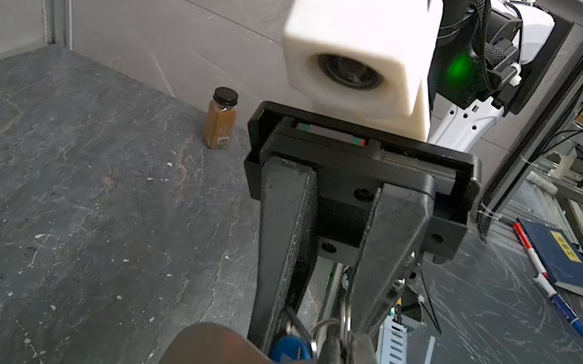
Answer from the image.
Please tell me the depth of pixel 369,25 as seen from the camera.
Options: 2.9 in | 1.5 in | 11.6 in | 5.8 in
2.9 in
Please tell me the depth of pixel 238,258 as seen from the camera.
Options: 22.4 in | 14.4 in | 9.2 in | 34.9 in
22.4 in
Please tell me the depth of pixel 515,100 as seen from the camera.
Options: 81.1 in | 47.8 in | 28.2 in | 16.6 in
16.6 in
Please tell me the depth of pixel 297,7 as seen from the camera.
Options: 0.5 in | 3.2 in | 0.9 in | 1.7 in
3.2 in
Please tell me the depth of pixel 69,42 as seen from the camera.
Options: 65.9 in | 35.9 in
35.9 in
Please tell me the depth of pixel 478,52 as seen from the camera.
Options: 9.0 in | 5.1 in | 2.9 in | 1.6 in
9.0 in
